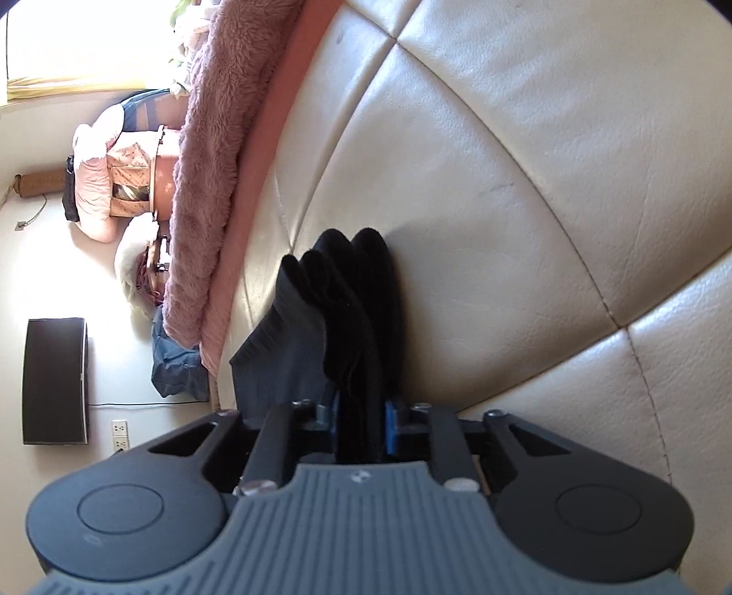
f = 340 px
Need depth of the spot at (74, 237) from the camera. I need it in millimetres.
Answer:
1800 mm.
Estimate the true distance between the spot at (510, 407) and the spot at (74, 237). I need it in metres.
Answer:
2.785 m.
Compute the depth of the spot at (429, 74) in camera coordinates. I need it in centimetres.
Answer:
13.6 cm.
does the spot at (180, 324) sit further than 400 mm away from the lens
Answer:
Yes.
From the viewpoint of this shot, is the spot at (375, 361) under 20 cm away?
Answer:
Yes.
